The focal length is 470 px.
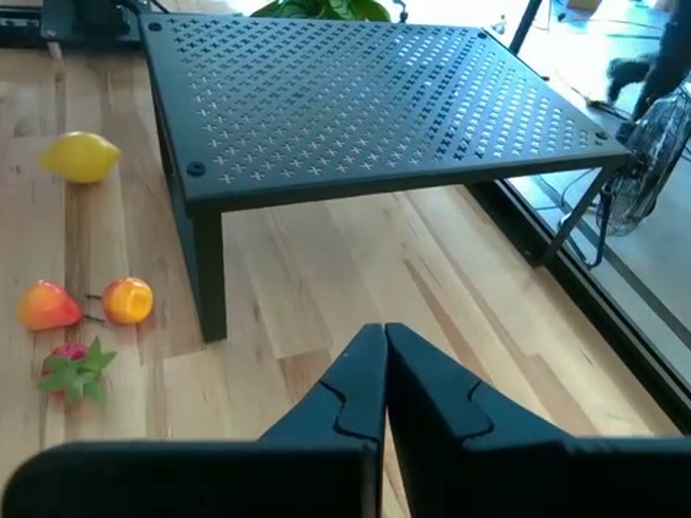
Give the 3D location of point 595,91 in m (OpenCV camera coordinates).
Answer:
(1.599, -1.073, 2.977)

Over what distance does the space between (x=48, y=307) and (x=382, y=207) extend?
0.961 feet

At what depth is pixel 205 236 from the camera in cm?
24.9

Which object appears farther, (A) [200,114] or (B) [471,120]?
(B) [471,120]

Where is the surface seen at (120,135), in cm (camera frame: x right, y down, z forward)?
(-22.5, -12.3, 46.7)

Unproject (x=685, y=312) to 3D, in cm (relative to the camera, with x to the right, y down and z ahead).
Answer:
(127.6, 20.2, 173.8)

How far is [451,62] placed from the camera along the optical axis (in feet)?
1.305

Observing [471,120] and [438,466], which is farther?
[471,120]

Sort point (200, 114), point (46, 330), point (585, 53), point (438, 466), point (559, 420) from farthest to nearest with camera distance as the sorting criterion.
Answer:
point (585, 53) > point (559, 420) > point (46, 330) > point (200, 114) > point (438, 466)

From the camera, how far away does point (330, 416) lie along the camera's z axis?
6.3 centimetres

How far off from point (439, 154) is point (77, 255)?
0.920 ft

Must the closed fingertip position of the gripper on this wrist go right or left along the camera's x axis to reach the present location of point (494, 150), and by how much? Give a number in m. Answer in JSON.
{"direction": "right", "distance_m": 0.089}

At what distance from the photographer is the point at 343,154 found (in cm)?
27.3

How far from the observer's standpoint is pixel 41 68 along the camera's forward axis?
0.522 metres

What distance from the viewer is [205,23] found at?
0.357m

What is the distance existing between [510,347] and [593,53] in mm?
3839

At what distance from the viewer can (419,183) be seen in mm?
280

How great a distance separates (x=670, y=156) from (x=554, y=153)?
173.0 cm

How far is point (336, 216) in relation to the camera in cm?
44.4

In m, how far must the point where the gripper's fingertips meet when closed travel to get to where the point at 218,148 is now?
0.185

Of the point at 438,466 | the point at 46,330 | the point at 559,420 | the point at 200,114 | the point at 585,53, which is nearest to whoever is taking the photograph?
the point at 438,466

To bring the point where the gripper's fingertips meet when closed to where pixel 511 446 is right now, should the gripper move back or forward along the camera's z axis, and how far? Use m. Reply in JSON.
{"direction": "back", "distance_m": 0.064}

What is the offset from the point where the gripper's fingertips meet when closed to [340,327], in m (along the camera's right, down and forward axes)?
(-0.014, 0.033, 0.250)

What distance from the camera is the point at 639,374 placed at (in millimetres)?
374

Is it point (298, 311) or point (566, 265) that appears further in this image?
point (566, 265)

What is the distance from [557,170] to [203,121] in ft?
0.780

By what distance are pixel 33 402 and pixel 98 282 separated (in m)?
0.095
